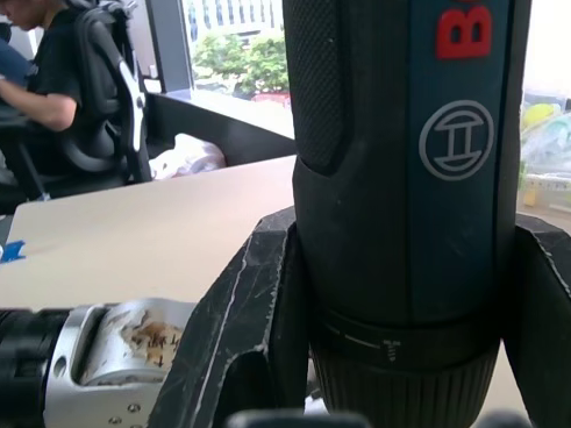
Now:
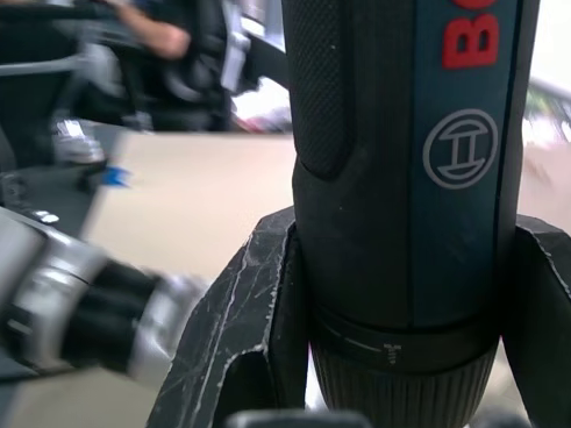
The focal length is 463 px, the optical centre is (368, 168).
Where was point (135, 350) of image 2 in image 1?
[47, 398]
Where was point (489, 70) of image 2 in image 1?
on the gripper
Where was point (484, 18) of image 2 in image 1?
on the gripper
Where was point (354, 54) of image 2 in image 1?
on the gripper
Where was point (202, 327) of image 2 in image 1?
on the gripper
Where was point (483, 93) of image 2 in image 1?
on the gripper
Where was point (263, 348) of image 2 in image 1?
on the gripper
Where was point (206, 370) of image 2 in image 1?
on the gripper
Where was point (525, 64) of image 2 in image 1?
on the gripper
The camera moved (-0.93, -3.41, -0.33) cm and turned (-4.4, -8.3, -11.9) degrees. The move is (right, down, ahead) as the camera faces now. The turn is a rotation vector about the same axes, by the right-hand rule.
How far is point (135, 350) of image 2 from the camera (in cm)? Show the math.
Match in image 1: (47, 398)
Lens distortion: small
Without the rotation = (47, 398) rotated by (4.4, 8.3, 11.9) degrees = (113, 282)
Disparity in y = 282 − 350 = -68 px
Pixels from centre = 282 − 168 = 114 px
Depth = (focal length × move down − pixels from centre × move ahead) ÷ disparity = (463 × (-3.41) − 114 × (-0.33)) ÷ (-68) = (-1578.83 − (-37.62)) ÷ (-68) = -1541.21 ÷ (-68) = 22.7 cm
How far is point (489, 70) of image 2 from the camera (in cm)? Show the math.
Match in image 1: it moves with the camera, so can't triangulate
Depth by eye ≈ 5.8 cm
